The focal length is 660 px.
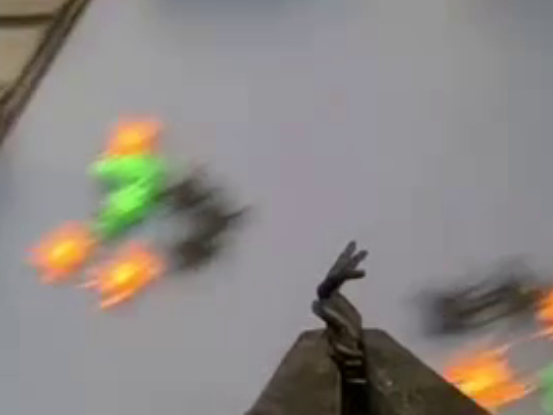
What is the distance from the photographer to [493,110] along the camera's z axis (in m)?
0.337

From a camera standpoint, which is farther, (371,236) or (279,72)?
(279,72)

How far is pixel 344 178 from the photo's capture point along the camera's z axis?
0.327 metres

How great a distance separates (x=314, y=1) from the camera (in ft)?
1.402

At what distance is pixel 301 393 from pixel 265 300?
21.1 cm

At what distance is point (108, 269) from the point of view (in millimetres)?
317

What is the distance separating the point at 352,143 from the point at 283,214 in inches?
2.16

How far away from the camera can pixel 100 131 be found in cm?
38.6

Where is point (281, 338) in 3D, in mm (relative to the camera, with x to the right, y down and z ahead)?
(2, 55, 275)

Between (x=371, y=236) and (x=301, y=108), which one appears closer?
(x=371, y=236)

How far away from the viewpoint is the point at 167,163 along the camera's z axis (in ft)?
1.173

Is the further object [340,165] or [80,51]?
[80,51]

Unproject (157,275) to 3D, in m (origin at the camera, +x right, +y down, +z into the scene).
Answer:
(-0.056, 0.032, 0.310)

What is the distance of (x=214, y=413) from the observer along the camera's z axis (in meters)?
0.258

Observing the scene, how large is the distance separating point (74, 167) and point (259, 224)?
12.0cm

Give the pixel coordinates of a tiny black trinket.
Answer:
(340, 273)

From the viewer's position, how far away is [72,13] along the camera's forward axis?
1.554 feet
